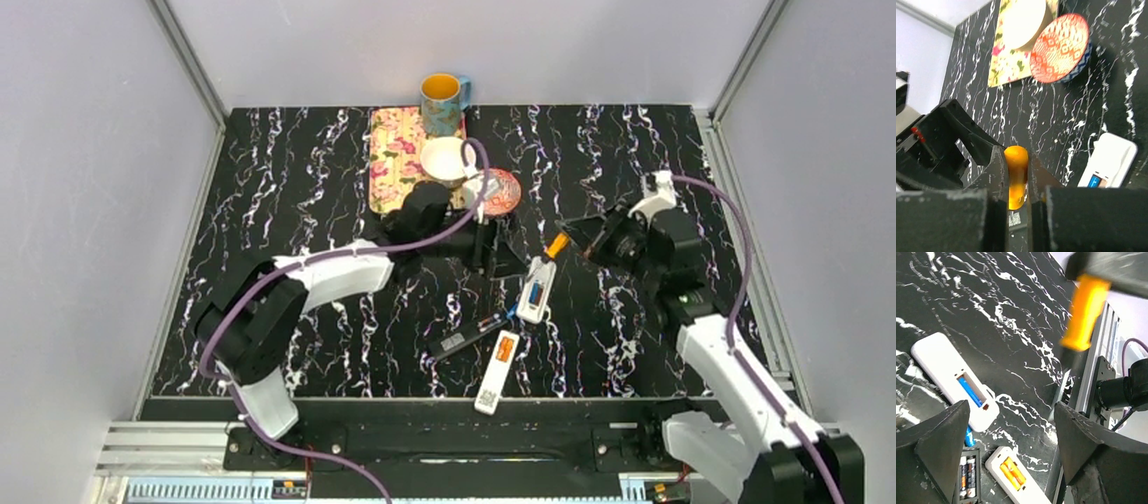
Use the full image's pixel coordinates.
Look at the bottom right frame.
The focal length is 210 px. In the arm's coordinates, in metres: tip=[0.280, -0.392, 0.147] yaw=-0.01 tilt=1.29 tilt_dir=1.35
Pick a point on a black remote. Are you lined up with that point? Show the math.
Black remote: at (968, 478)
Spot straight below the gripper: (946, 424)
Offset right in the picture: about 0.031 m
Offset up in the picture: about -0.061 m
Picture right, in the arm's axes = (cos(yaw), sin(yaw)) = (cos(-0.01), sin(-0.01)) = (1.000, -0.010)
Picture up, in the arm's axes = (-sin(yaw), cos(yaw)) = (0.010, 1.000)
Move = offset right * picture right + offset up * picture up = 0.031 * (1.000, -0.010) + (-0.061) * (0.010, 1.000) = (0.030, -0.061) m
Goal = tip + move = (0.280, -0.392) + (0.030, -0.061) = (0.310, -0.453) m
Distance to move = sqrt(0.030^2 + (-0.061)^2) = 0.068 m
Lined up (within 0.02 m)? 0.068 >= 0.02, so no
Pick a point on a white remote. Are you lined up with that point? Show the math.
White remote: at (956, 383)
Spot straight below the gripper: (946, 424)
Offset right in the picture: about -0.002 m
Offset up in the picture: about 0.046 m
Picture right, in the arm's axes = (cos(yaw), sin(yaw)) = (cos(-0.01), sin(-0.01)) = (1.000, -0.010)
Picture up, in the arm's axes = (-sin(yaw), cos(yaw)) = (0.010, 1.000)
Move = offset right * picture right + offset up * picture up = -0.002 * (1.000, -0.010) + 0.046 * (0.010, 1.000) = (-0.002, 0.046) m
Goal = tip + move = (0.280, -0.392) + (-0.002, 0.046) = (0.278, -0.346) m
Distance to move = sqrt((-0.002)^2 + 0.046^2) = 0.046 m
Lined up (within 0.02 m)? 0.046 >= 0.02, so no
